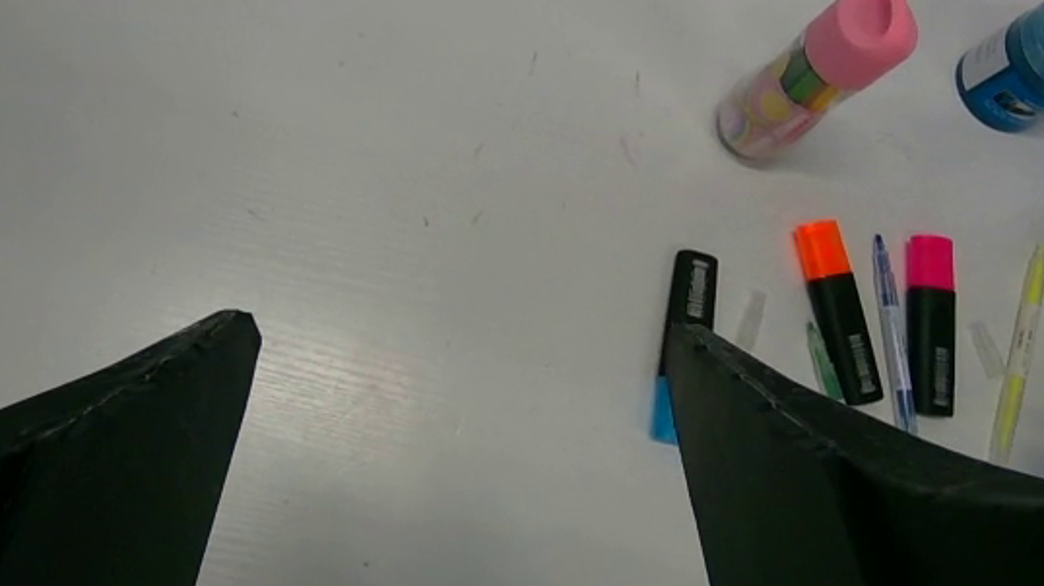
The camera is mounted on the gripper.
1. Determine the physical width of the pink-capped highlighter at (928, 253). Roughly is fine.
3 cm
2. camera to the green pen at (825, 373) distance pls
A: 28 cm
B: 19 cm
C: 64 cm
D: 42 cm
D
